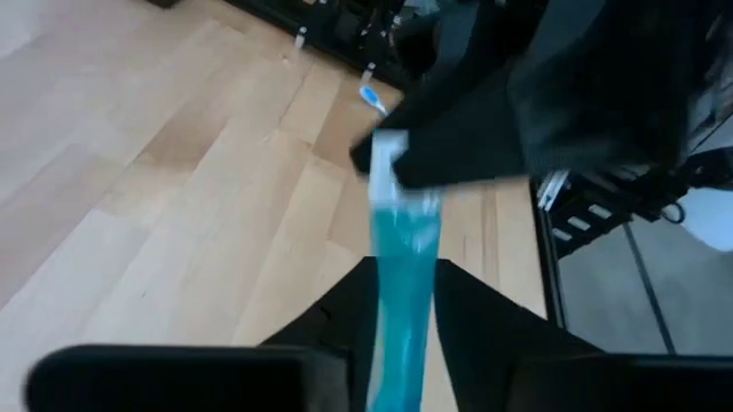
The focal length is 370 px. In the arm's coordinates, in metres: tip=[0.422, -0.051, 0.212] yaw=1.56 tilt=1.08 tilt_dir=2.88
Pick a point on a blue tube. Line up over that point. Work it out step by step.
Blue tube: at (400, 285)
Going straight down, the gripper lands at: (404, 274)
Offset right in the image ≈ 0.000 m
Offset up in the image ≈ -0.002 m
Image right, in the arm's axes = (cos(yaw), sin(yaw)) = (cos(1.56), sin(1.56)) = (0.011, 1.000)
Image up, in the arm's axes = (-sin(yaw), cos(yaw)) = (-1.000, 0.011)
Move = offset right × image right + offset up × image up = 0.000 × (0.011, 1.000) + (-0.002) × (-1.000, 0.011) = (0.002, 0.000) m
Target = tip + move = (0.422, -0.051) + (0.002, 0.000) = (0.424, -0.051) m
Length of the move = √(0.002² + 0.000²) = 0.002 m
Lined up already (within 0.02 m)? 0.002 < 0.02, so yes
